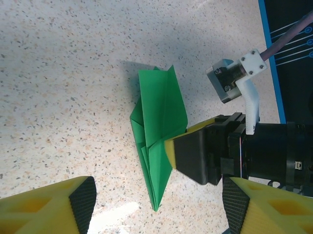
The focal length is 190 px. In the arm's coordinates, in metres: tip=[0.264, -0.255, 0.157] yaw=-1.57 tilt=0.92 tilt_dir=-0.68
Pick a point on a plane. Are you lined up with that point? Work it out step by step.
Plane: at (156, 117)
Going straight down, the gripper lands at: (74, 167)
Error right in the image: about 0.098 m
Error up in the image: about 0.065 m
Image right, in the arm's axes = (cos(yaw), sin(yaw)) = (cos(-1.57), sin(-1.57)) = (0.001, -1.000)
Image up, in the arm's axes = (-sin(yaw), cos(yaw)) = (1.000, 0.001)
Move = error right * image right + error up * image up = 0.098 * (0.001, -1.000) + 0.065 * (1.000, 0.001) = (0.065, -0.098) m
Goal = tip + move = (0.264, -0.255) + (0.065, -0.098) = (0.329, -0.353) m
Distance to move = sqrt(0.065^2 + (-0.098)^2) = 0.118 m
Lined up (within 0.02 m)? 0.118 >= 0.02, so no
